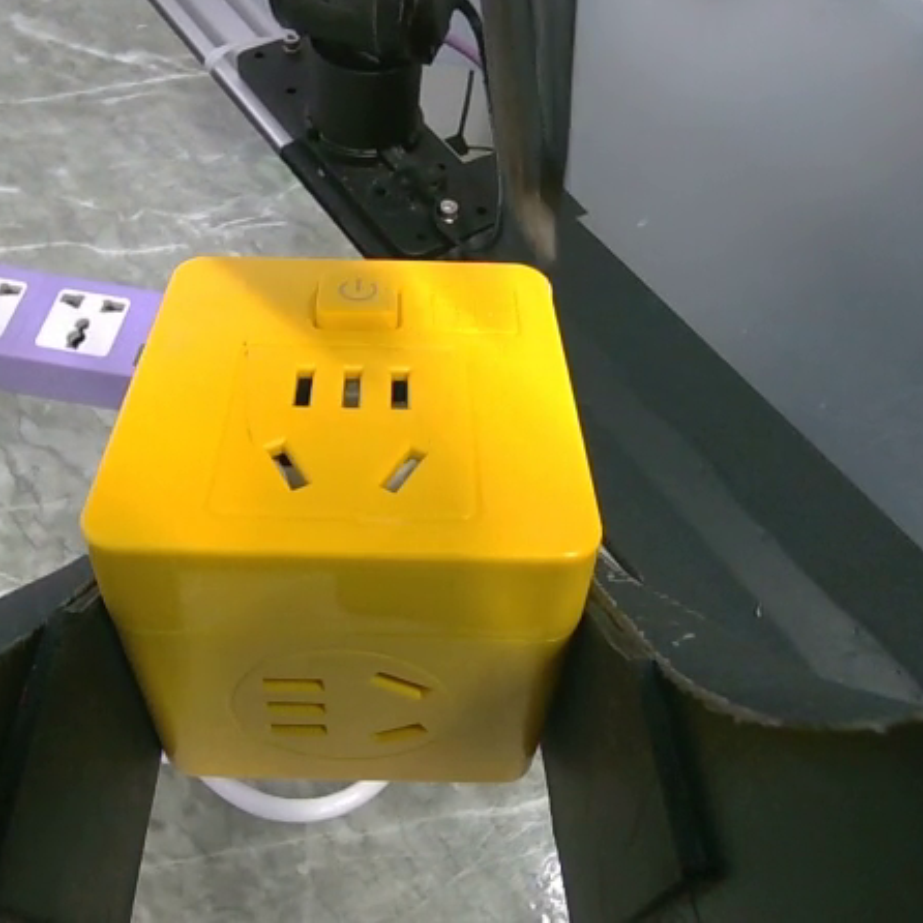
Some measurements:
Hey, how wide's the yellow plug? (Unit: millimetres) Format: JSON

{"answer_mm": 57}

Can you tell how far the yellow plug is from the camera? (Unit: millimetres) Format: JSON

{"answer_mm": 89}

